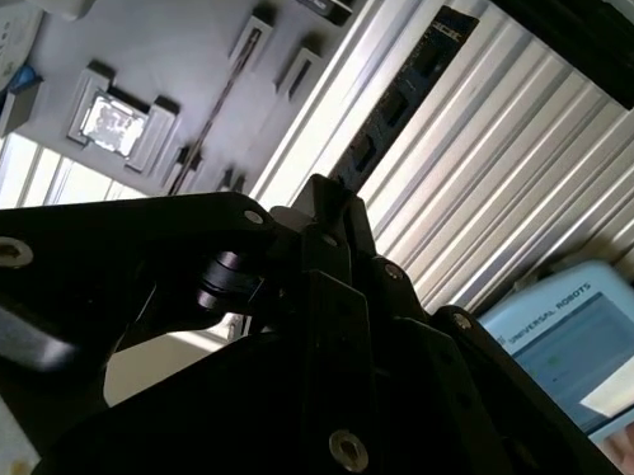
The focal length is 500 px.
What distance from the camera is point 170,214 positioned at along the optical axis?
0.10 m

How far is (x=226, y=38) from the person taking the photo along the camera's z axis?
32.2cm

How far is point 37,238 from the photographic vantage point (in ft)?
0.25

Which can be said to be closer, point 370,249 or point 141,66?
point 370,249

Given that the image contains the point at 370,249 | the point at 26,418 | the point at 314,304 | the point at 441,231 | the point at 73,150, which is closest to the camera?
the point at 26,418

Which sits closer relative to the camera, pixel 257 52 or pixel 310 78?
pixel 257 52

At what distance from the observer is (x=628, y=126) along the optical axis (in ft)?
1.23

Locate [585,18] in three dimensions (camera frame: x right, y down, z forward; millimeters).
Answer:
(103, -84, 192)

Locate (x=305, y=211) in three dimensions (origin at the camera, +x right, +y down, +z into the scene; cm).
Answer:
(-0.3, -0.7, 13.9)

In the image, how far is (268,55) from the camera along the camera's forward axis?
328 millimetres

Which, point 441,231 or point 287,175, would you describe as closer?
point 287,175

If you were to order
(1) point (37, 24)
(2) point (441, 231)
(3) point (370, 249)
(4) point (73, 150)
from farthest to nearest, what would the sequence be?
1. (2) point (441, 231)
2. (4) point (73, 150)
3. (1) point (37, 24)
4. (3) point (370, 249)

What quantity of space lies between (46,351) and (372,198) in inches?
13.41

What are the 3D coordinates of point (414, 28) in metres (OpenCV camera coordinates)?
(0.065, -0.139, 0.331)

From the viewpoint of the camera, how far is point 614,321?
16.87 inches

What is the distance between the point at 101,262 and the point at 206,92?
0.28 m

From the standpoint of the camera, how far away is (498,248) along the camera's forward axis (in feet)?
1.40

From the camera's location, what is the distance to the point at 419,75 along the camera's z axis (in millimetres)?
141

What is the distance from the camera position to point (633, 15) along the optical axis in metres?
0.18

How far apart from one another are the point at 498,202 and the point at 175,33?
0.27 m

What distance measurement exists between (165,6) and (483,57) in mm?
213

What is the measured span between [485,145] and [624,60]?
0.573ft
